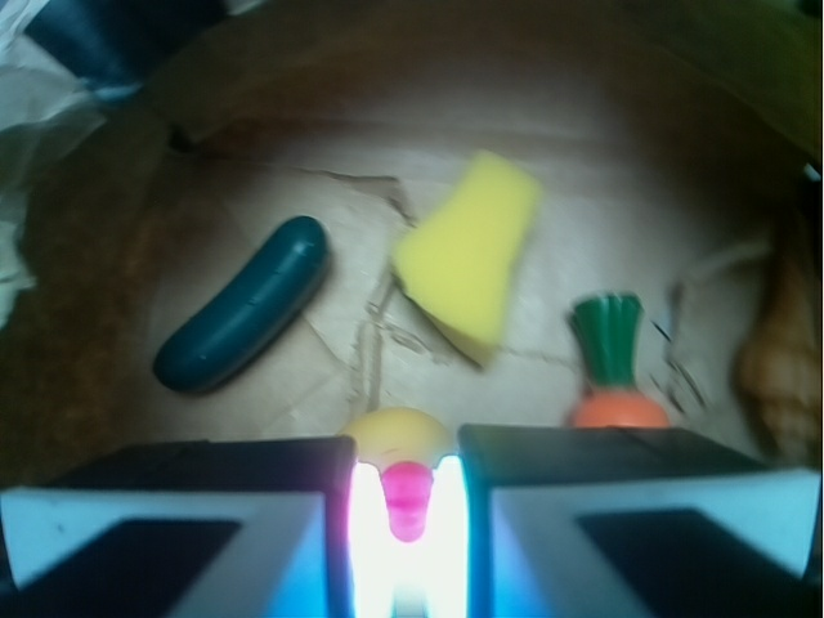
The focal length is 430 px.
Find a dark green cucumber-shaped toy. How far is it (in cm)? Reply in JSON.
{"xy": [227, 334], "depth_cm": 13.6}
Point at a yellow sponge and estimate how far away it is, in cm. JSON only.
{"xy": [456, 260], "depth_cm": 14.5}
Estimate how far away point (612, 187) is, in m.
0.15
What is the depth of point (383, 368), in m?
0.15
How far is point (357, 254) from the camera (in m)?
0.16
